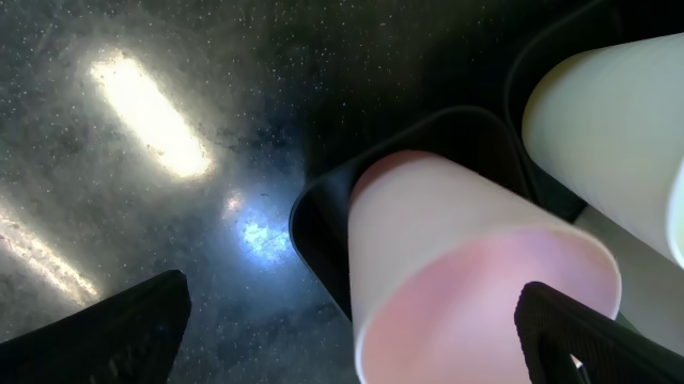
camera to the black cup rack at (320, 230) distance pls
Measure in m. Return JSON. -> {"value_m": 0.172}
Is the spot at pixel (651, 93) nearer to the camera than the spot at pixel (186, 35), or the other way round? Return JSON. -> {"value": "spot at pixel (651, 93)"}
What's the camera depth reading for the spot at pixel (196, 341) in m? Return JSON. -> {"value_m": 0.185}
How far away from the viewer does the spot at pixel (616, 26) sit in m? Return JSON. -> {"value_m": 0.159}
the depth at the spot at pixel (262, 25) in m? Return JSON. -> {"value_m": 0.139}
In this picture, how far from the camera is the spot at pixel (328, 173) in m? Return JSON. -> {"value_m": 0.160}
